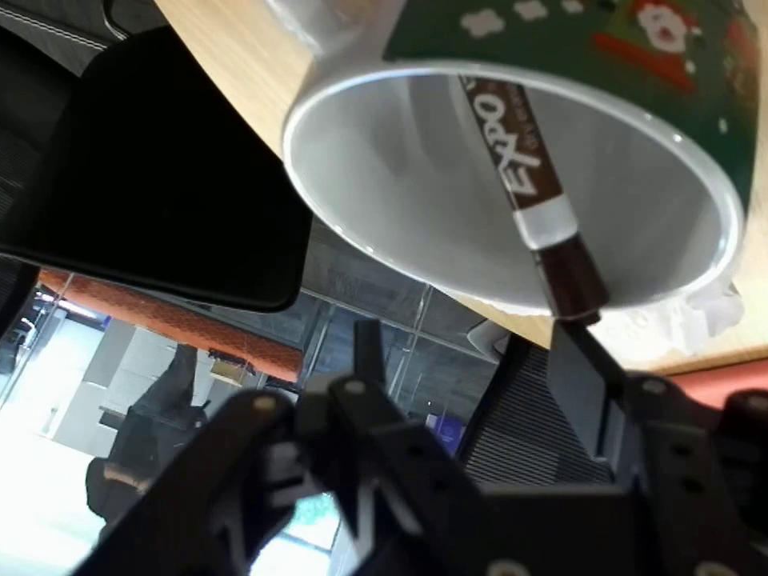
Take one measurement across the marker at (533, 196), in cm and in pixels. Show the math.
Actual size ≈ 1.3 cm
Edges: (511, 206), (562, 186)
Size in pixels = sqrt((562 - 511)^2 + (206 - 186)^2) = 55 px
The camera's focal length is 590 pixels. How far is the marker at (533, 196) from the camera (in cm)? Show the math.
Distance from the camera = focal length * actual size / size in pixels = 590 * 1.3 / 55 = 13.9 cm
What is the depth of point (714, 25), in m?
0.12
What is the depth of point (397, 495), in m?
0.09
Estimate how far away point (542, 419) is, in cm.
99.4
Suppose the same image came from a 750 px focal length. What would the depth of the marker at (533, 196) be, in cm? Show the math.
Distance from the camera = focal length * actual size / size in pixels = 750 * 1.3 / 55 = 17.7 cm
